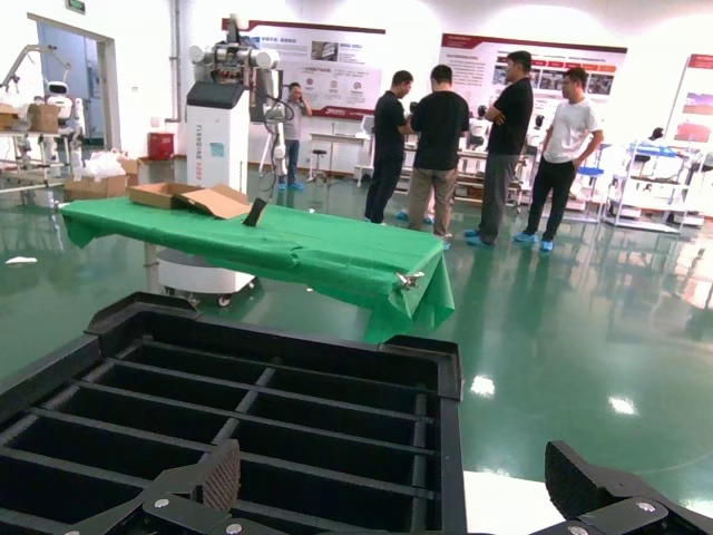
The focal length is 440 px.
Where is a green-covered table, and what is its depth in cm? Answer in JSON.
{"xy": [280, 251], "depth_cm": 89.2}
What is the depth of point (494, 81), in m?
6.245
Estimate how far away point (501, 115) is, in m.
3.539
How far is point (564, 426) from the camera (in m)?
1.785
